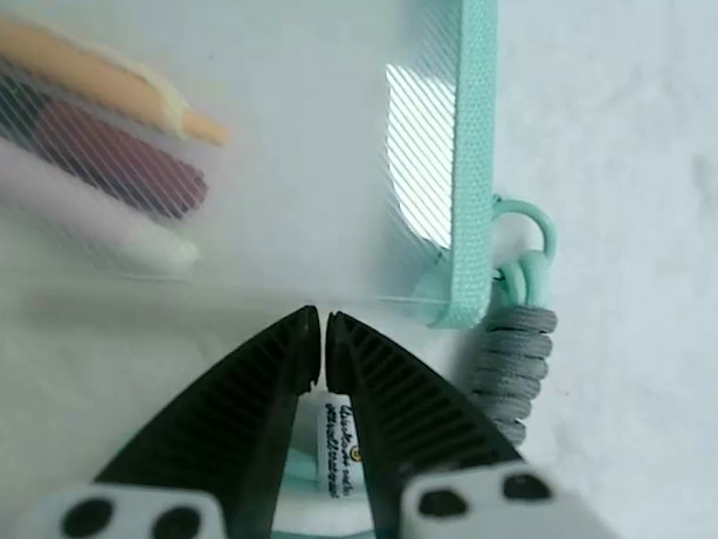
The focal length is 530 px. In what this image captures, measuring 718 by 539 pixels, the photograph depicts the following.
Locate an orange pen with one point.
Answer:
[88,63]

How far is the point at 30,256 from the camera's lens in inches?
6.23

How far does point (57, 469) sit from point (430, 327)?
11.9cm

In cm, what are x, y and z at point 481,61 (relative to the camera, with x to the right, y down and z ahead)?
(3.9, -6.6, 16.8)

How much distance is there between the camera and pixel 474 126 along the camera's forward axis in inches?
6.55

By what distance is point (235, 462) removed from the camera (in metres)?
0.09

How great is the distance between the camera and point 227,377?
108 millimetres

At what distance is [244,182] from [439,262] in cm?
6.8

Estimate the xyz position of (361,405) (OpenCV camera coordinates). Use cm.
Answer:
(0.1, 2.6, 10.2)

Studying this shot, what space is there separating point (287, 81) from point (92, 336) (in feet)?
0.33

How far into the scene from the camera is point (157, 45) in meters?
0.17

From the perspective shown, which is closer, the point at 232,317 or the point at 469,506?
the point at 469,506

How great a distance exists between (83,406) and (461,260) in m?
0.12

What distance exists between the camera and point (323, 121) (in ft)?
0.57

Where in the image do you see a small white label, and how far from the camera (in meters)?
(335, 442), 0.151 meters

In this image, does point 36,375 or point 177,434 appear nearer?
point 177,434

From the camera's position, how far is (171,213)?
162 millimetres

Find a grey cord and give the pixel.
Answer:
[515, 361]

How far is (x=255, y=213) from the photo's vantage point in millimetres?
169

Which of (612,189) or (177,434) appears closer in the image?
(177,434)

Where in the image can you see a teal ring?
[526, 234]
